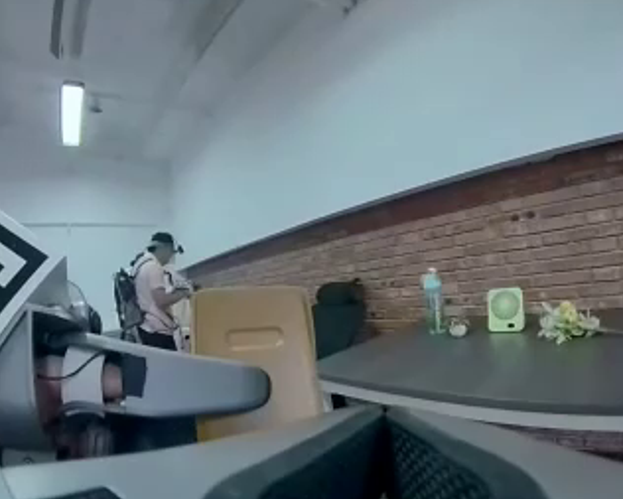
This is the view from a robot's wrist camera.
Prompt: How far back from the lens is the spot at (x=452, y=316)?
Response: 4.4 feet.

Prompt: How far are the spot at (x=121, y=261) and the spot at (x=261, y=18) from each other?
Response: 11.5 feet.

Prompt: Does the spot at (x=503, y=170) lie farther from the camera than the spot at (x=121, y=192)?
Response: Nope.

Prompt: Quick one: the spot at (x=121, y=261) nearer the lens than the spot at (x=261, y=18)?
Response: Nope.

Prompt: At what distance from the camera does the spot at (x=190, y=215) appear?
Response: 12.6 feet.

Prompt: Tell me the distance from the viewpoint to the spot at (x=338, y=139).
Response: 5.8 feet.

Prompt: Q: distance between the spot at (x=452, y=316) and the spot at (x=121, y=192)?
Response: 15.2 feet.

